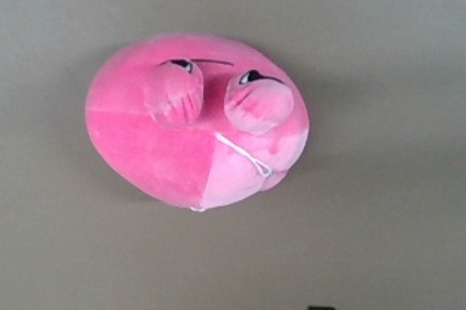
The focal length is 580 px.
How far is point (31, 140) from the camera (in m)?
0.57
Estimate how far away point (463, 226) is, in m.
0.58
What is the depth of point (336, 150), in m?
0.57
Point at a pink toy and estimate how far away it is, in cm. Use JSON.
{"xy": [192, 116], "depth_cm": 38.5}
